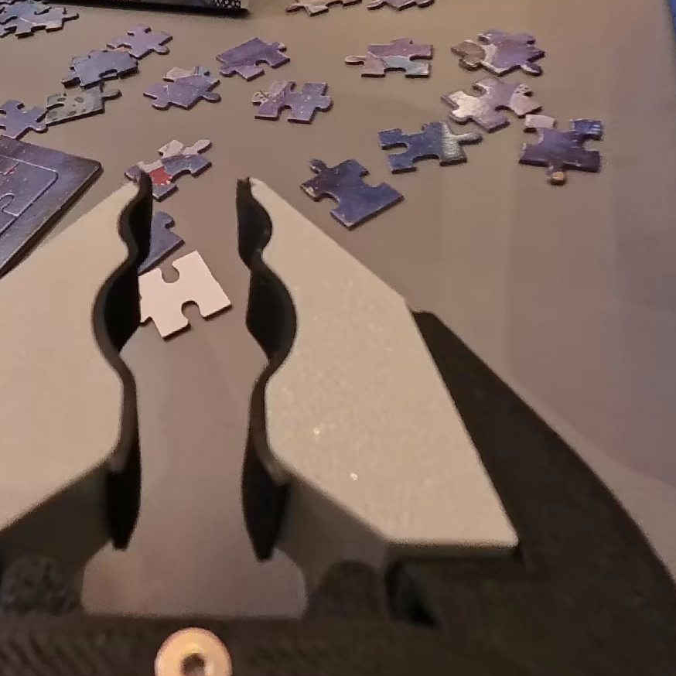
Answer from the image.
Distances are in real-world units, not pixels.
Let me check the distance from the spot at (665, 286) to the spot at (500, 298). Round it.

5 cm

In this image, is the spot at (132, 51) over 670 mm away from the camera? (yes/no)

no

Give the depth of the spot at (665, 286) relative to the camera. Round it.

24 cm

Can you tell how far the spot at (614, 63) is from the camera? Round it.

31 cm

